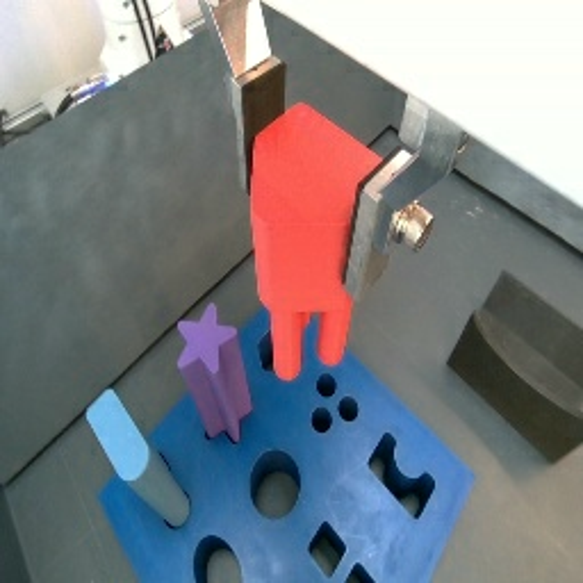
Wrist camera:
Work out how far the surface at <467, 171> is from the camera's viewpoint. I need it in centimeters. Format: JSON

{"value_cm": 52.6}

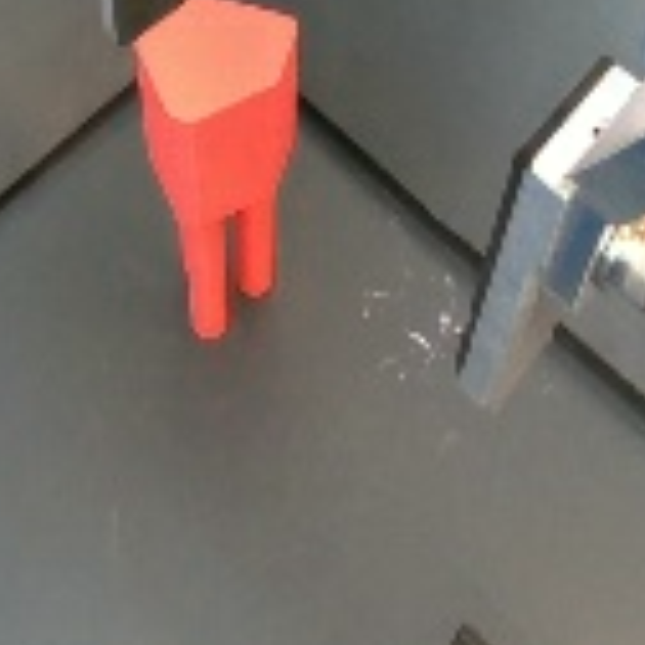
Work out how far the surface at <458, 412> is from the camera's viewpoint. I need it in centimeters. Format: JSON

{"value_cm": 33.4}

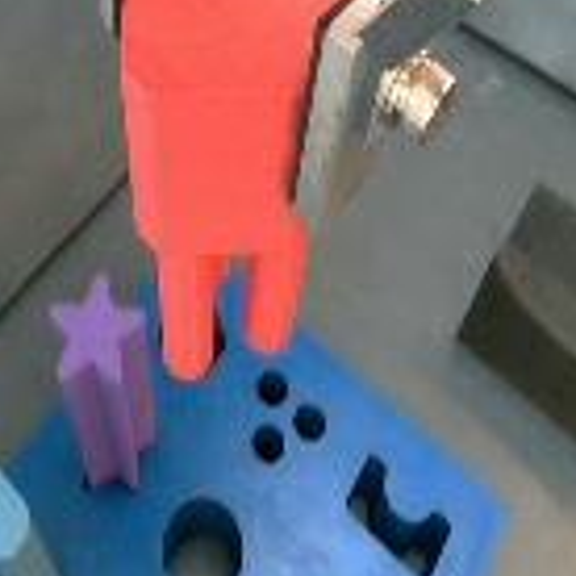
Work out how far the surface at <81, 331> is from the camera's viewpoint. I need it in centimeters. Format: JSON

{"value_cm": 28.5}

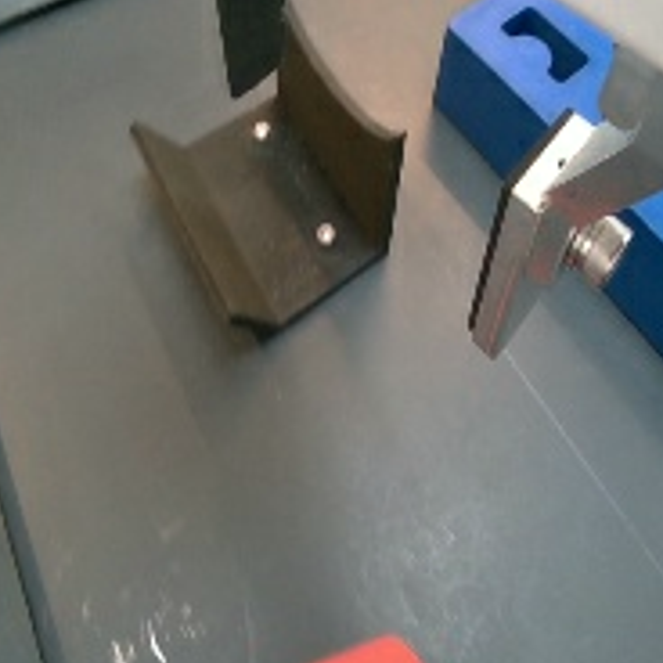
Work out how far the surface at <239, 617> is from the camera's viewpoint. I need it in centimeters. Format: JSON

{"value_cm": 25.7}

